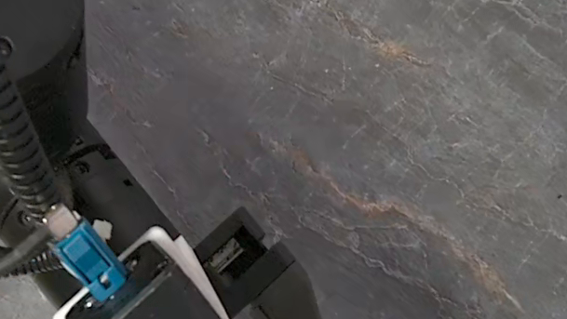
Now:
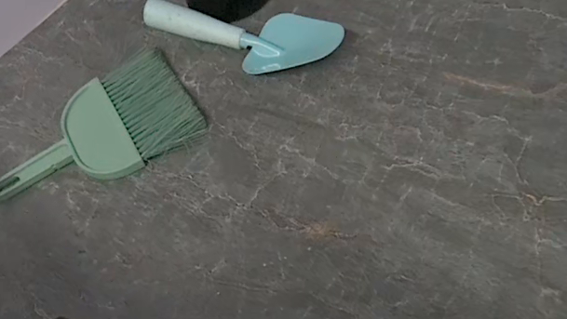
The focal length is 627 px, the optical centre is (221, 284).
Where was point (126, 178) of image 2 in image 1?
out of view
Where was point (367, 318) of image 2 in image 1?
[419, 151]
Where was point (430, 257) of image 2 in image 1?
[502, 105]
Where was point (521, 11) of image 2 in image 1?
out of view
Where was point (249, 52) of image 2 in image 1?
out of view
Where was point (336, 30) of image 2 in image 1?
out of view
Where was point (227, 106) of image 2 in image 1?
out of view
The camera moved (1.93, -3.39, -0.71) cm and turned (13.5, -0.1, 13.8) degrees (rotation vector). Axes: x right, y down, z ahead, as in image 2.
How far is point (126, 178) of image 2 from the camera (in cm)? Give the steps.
Match in image 1: out of view, so can't triangulate
Depth ≈ 53.9 cm
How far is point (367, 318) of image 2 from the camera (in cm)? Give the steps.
Match in image 1: (419, 151)
Lens distortion: small, but non-square pixels can throw off triangulation
Depth ≈ 42.4 cm
